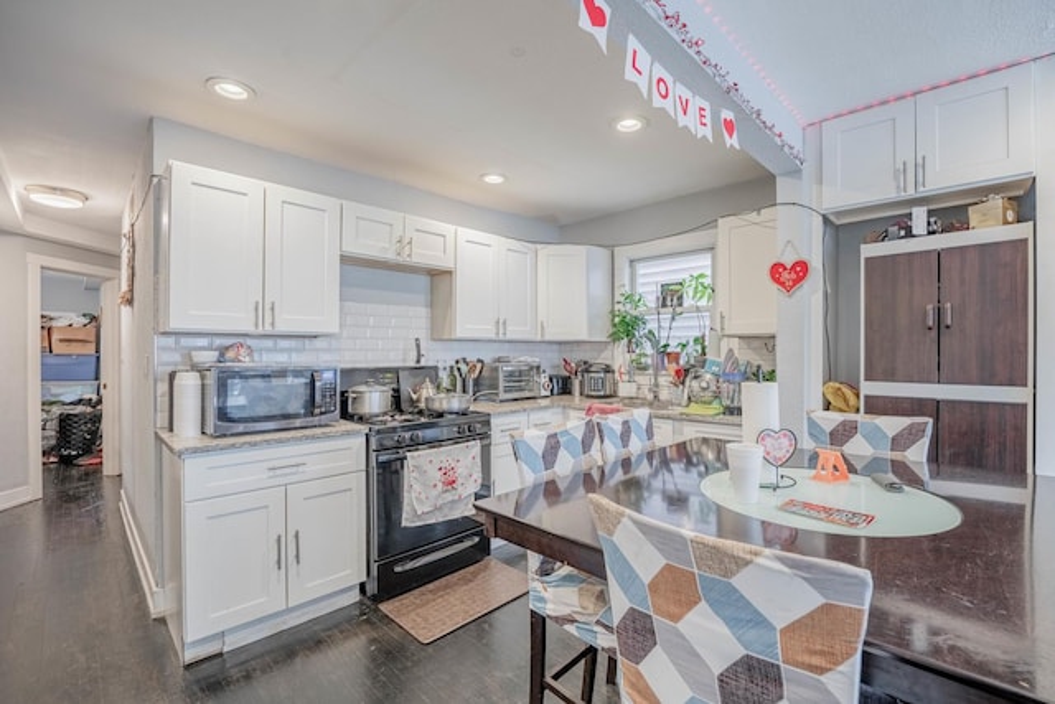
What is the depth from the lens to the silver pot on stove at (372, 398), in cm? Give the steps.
Opposite edges: (346, 400), (392, 400)
Actual size across the view: about 25.6 cm
Size in the image = 392 - 346 = 46 px
Focal length: about 500 px
Distance = focal length * actual size / size in the image = 500 * 25.6 / 46 = 278.3 cm
